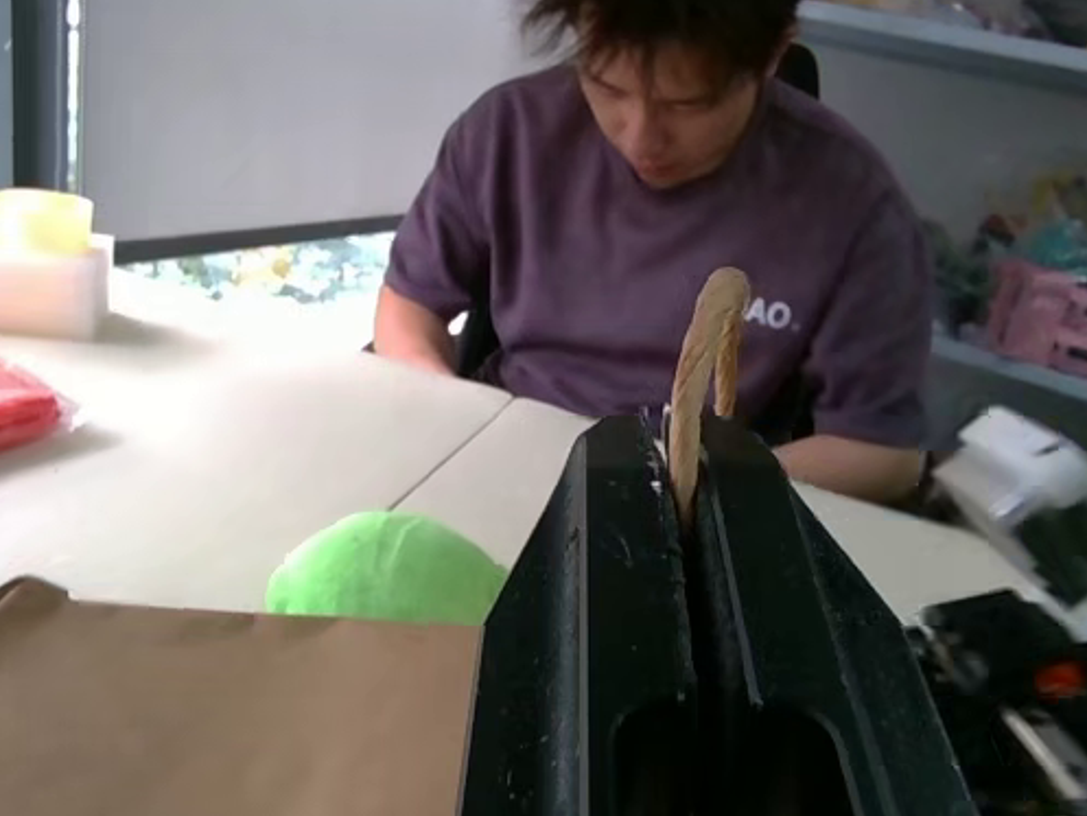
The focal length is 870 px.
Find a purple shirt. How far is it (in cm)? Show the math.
Position in the image: (532, 215)
Edge pixels: (406, 220), (928, 273)
Size in the image = sqrt((928 - 406)**2 + (273 - 220)**2) = 525 px
Physical size ~ 54.4 cm
Depth = focal length * physical size / size in the image = 870 * 54.4 / 525 = 90.1 cm
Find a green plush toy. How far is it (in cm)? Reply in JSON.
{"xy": [381, 565], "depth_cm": 33.3}
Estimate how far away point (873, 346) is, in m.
0.81
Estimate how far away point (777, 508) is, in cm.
7.2
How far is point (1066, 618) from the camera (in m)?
0.27
